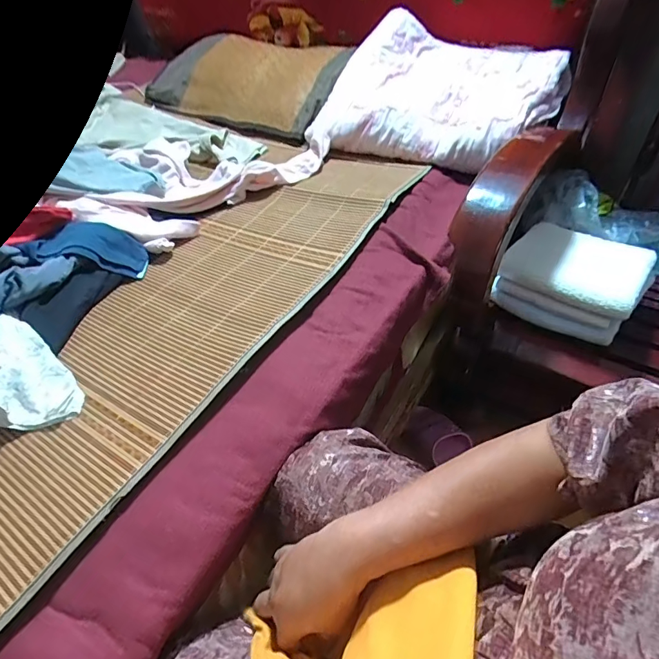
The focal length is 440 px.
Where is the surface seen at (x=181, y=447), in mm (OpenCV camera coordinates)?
(-153, 123, 453)

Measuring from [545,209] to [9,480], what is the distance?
3.106ft

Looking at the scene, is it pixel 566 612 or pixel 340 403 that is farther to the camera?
pixel 340 403

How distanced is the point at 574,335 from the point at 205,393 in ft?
1.79

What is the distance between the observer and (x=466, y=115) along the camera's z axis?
0.87 m

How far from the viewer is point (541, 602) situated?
23.7cm

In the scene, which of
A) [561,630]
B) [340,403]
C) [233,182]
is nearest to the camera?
[561,630]

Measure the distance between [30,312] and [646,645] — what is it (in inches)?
27.67

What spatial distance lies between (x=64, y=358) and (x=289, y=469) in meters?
0.33

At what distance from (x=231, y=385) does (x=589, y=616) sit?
0.39 m

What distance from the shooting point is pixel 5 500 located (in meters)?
0.44

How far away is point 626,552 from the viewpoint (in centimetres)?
22.0

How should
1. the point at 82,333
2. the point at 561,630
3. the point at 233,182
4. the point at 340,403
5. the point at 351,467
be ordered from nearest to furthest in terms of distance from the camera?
the point at 561,630, the point at 351,467, the point at 340,403, the point at 82,333, the point at 233,182

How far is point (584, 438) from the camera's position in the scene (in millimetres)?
319

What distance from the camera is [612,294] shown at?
29.55 inches

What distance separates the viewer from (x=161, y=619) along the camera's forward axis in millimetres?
368

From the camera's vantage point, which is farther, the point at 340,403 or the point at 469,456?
the point at 340,403

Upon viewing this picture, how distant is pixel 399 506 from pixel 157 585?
0.22m

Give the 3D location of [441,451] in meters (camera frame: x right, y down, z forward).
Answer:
(0.216, 0.235, 0.843)

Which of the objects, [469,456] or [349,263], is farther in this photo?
[349,263]

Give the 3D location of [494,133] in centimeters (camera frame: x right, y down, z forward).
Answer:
(29.4, -34.9, 77.9)

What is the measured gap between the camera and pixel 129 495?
1.370 feet

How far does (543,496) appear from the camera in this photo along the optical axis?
343 mm
